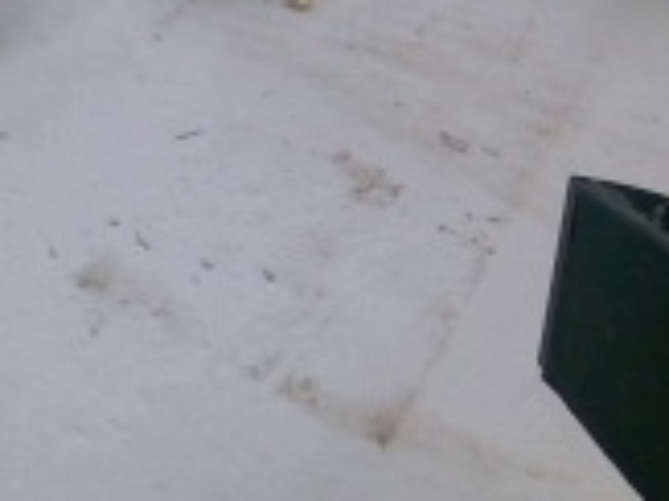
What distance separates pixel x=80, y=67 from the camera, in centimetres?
Roughly 25.0 centimetres.
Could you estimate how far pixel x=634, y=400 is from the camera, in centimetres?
Maybe 9.9 centimetres.
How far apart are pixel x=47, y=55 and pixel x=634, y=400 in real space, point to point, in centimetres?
Somewhere around 20.5 centimetres.
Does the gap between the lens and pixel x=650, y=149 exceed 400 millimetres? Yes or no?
no
